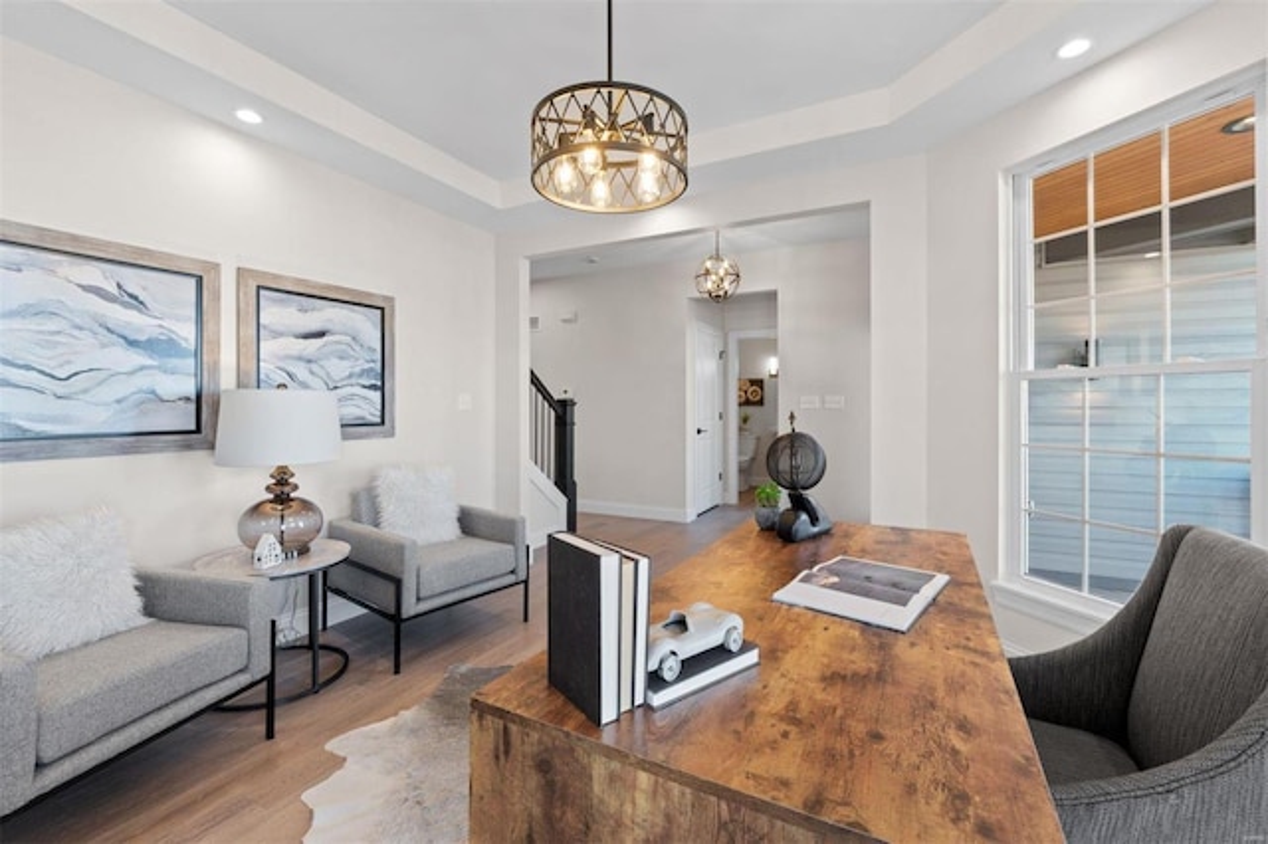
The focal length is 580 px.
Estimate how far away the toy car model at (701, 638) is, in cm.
103.1
